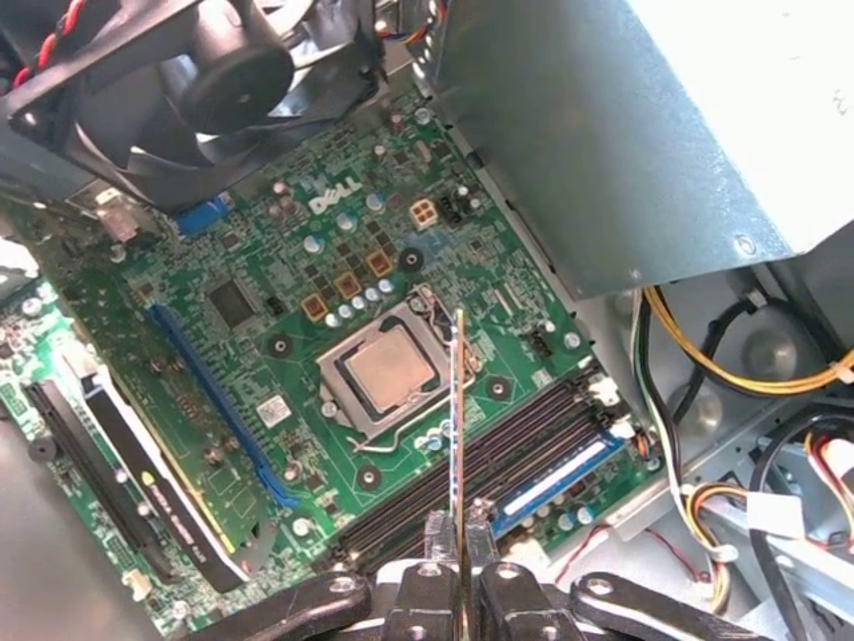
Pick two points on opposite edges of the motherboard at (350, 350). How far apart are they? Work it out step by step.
True size ≈ 25.0 cm
Edge pixels: (34, 442), (554, 291)
Size in pixels = √((554 − 34)² + (442 − 291)²) = 541 px
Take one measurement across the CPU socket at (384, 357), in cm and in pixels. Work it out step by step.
True size ≈ 4.9 cm
Edge pixels: (363, 327), (424, 412)
Size in pixels = √((424 − 363)² + (412 − 327)²) = 105 px
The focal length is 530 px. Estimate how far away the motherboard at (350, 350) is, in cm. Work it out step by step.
Distance = focal length × true size ÷ size in pixels = 530 × 25.0 ÷ 541 = 24.5 cm
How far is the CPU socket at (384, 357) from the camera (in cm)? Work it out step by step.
Distance = focal length × true size ÷ size in pixels = 530 × 4.9 ÷ 105 = 24.7 cm
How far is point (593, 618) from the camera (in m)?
0.090
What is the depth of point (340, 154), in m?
0.256
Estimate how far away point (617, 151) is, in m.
0.160
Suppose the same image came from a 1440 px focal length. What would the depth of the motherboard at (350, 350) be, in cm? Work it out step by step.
Distance = focal length × true size ÷ size in pixels = 1440 × 25.0 ÷ 541 = 66.5 cm
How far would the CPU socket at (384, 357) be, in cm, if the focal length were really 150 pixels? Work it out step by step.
Distance = focal length × true size ÷ size in pixels = 150 × 4.9 ÷ 105 = 7.0 cm
